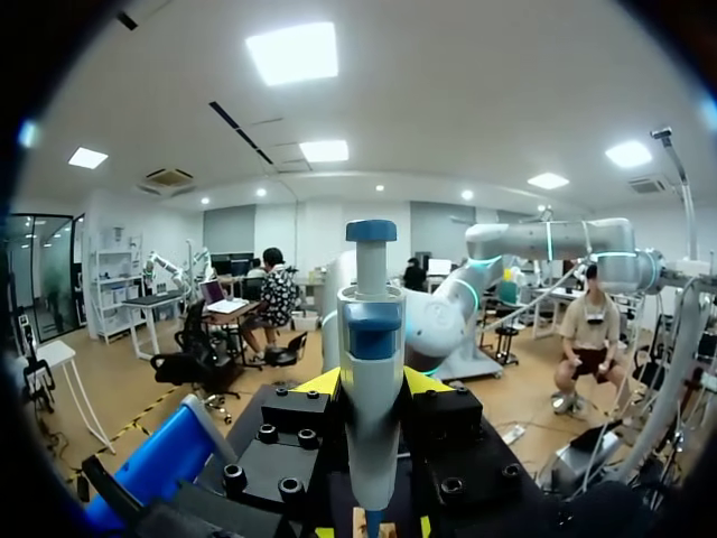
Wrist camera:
The z-distance from the camera to the surface at (530,140) is 1.98 m.
The surface at (195,170) is farther from the camera than the surface at (276,308) by 0.35 m.
The camera's distance to the surface at (545,373) is greater than its distance to the surface at (543,437) by 0.91 m.
The depth of the surface at (294,83) is 1.36 m.
As the crow flies, the surface at (276,308) to the surface at (195,170) is 2.66 m.
The surface at (390,170) sits 3.62 m from the camera.
